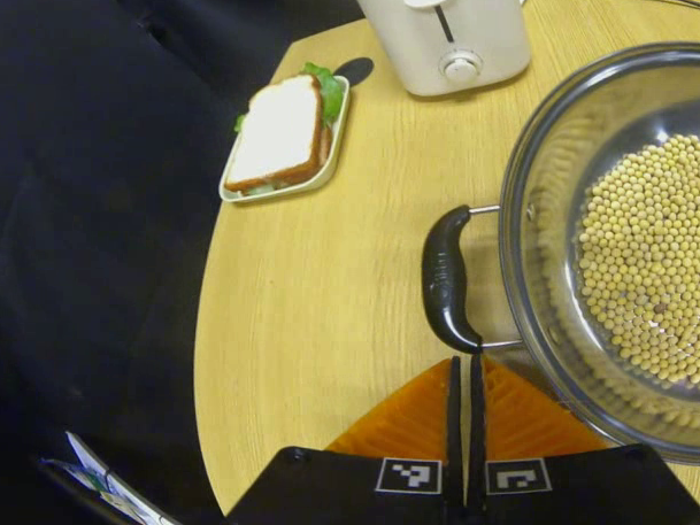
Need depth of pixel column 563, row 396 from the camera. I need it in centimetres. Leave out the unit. 12.7
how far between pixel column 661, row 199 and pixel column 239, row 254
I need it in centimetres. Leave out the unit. 34.9
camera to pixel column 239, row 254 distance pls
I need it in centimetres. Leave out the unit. 34.6
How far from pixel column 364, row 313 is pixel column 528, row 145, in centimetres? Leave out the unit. 16.5
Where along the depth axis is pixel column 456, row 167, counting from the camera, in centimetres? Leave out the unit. 25.9
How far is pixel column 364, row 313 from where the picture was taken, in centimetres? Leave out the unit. 25.8
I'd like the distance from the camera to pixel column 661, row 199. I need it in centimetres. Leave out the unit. 16.3
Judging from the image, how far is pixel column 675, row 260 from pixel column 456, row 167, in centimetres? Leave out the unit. 17.4
